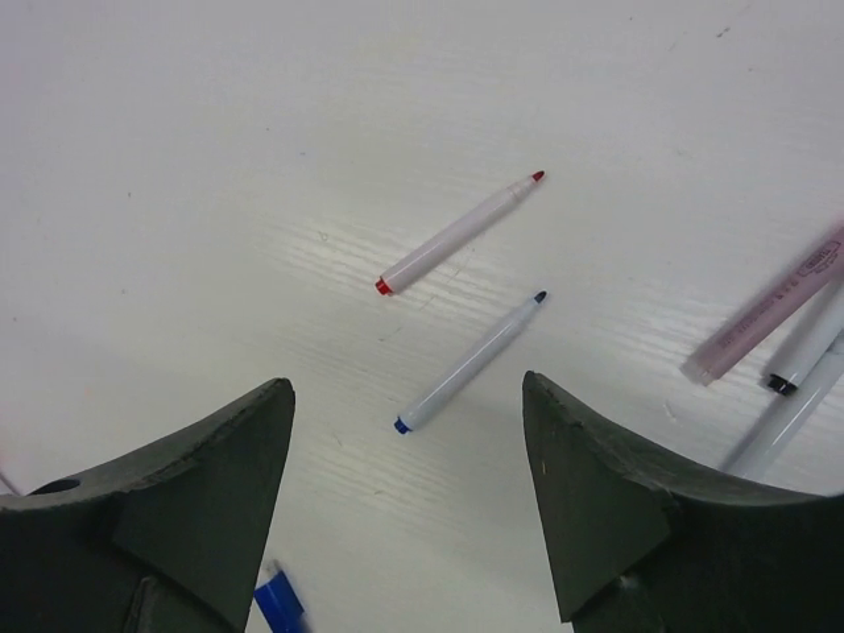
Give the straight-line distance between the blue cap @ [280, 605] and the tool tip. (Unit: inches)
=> about 6.2 inches
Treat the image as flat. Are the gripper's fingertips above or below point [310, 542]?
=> above
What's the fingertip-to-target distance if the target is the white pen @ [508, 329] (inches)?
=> about 3.5 inches
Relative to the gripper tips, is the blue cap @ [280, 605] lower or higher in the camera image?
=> lower
